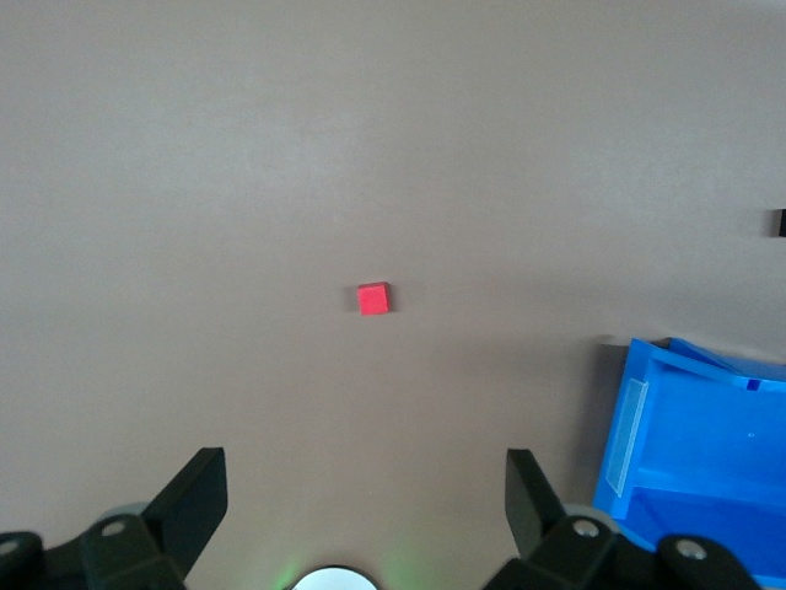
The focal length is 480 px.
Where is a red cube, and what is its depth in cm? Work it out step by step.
Location: (372, 295)
Endpoints: (372, 284), (374, 314)
Apparent size = sqrt((374 - 372)^2 + (314 - 284)^2) = 30 px
Actual size ≈ 3.8 cm
Distance = focal length * actual size / apparent size = 480 * 3.8 / 30 = 60.8 cm
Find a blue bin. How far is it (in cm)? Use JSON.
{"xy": [694, 461], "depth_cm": 64.7}
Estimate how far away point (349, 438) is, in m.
0.674
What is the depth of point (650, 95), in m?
0.580
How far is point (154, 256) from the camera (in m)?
0.644
